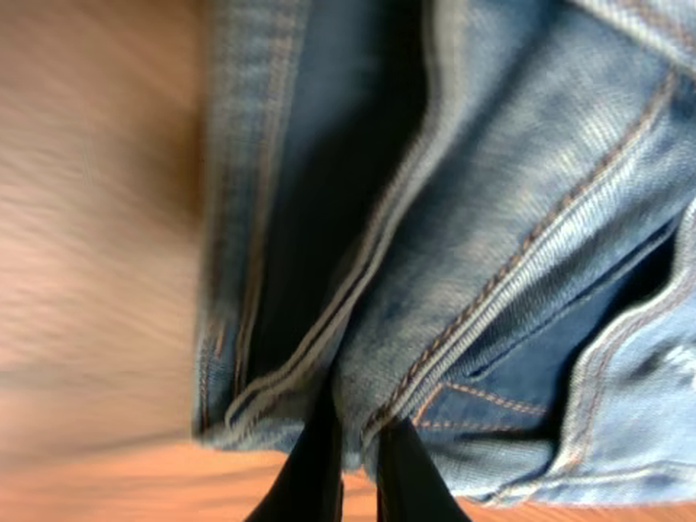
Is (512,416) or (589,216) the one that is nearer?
(589,216)

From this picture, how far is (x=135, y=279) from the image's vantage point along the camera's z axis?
3.39 inches

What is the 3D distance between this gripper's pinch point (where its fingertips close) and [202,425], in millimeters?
38

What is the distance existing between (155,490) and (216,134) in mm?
95

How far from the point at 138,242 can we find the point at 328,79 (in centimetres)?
4.3

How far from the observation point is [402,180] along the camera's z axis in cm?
8.2

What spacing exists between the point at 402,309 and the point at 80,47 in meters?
0.07

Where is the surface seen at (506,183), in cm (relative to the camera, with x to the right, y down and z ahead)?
(3.0, -1.5, 8.8)

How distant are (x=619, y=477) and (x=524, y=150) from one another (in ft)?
0.50

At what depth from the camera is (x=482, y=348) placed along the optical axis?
11.2 cm

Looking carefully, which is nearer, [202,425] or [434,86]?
[434,86]

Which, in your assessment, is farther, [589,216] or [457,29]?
[589,216]

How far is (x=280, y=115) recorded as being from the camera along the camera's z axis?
0.07 metres

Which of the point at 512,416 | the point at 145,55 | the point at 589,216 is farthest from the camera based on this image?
the point at 512,416

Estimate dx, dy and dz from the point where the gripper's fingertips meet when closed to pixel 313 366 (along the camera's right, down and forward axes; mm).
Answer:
(-9, -11, 6)

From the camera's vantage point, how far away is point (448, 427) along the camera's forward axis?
128 millimetres

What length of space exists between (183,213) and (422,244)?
4.4 centimetres

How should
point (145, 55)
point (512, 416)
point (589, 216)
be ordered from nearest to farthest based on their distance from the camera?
point (145, 55), point (589, 216), point (512, 416)

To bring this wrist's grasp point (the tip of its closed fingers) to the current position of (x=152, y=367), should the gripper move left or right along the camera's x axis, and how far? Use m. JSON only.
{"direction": "left", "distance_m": 0.042}

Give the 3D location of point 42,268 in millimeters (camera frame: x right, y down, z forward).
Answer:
(-52, 1, 81)

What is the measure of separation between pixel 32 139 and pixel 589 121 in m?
0.09

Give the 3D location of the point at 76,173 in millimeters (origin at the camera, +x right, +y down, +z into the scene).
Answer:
(-42, -14, 74)

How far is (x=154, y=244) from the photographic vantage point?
0.273 feet

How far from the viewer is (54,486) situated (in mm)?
111

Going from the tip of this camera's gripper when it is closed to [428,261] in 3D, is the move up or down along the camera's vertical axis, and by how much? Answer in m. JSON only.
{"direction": "up", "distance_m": 0.034}

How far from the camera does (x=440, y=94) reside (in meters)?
0.07

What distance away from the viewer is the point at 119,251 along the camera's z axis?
3.25 inches
